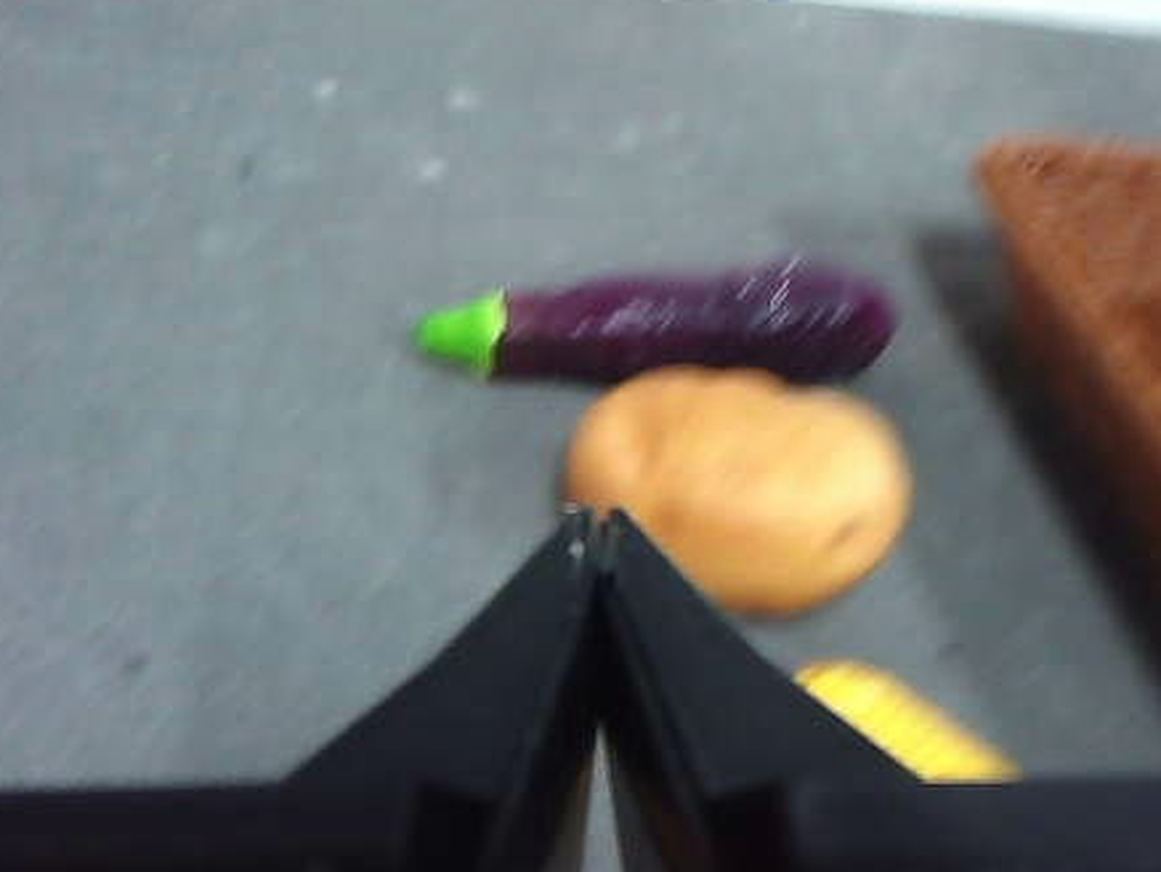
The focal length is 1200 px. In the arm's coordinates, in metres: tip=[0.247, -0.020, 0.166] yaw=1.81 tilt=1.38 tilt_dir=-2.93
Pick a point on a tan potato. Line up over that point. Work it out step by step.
Tan potato: pixel (774, 487)
Spot straight below the gripper: below the picture
Gap right in the picture ≈ 0.063 m
Gap up in the picture ≈ 0.141 m
Picture right, in the arm's axes = (cos(yaw), sin(yaw)) = (cos(1.81), sin(1.81)) = (-0.237, 0.972)
Picture up, in the arm's axes = (-sin(yaw), cos(yaw)) = (-0.972, -0.237)
Move = gap right * picture right + gap up * picture up = 0.063 * (-0.237, 0.972) + 0.141 * (-0.972, -0.237) = (-0.152, 0.028) m
Target = tip + move = (0.247, -0.020) + (-0.152, 0.028) = (0.095, 0.008) m
Distance to move = sqrt((-0.152)^2 + 0.028^2) = 0.155 m
Lined up already (within 0.02 m)? 0.155 >= 0.02, so no
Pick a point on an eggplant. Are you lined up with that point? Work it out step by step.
Eggplant: pixel (798, 317)
Spot straight below the gripper: below the picture
Gap right in the picture ≈ 0.089 m
Gap up in the picture ≈ 0.252 m
Picture right, in the arm's axes = (cos(yaw), sin(yaw)) = (cos(1.81), sin(1.81)) = (-0.237, 0.972)
Picture up, in the arm's axes = (-sin(yaw), cos(yaw)) = (-0.972, -0.237)
Move = gap right * picture right + gap up * picture up = 0.089 * (-0.237, 0.972) + 0.252 * (-0.972, -0.237) = (-0.266, 0.027) m
Target = tip + move = (0.247, -0.020) + (-0.266, 0.027) = (-0.019, 0.007) m
Distance to move = sqrt((-0.266)^2 + 0.027^2) = 0.267 m
Lined up (within 0.02 m)? 0.267 >= 0.02, so no
